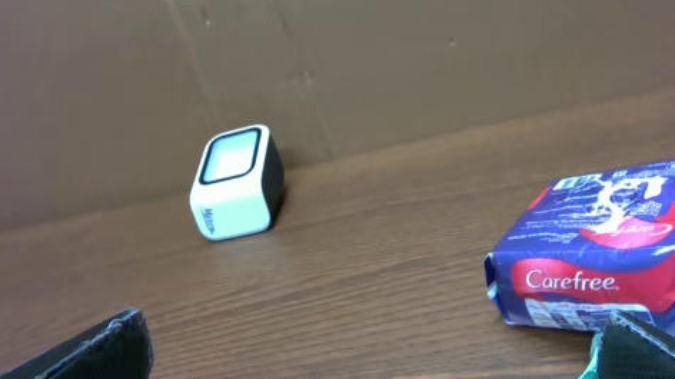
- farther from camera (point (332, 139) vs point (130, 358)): point (332, 139)
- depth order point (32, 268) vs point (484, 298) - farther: point (32, 268)
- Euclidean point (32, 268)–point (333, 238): 0.455 m
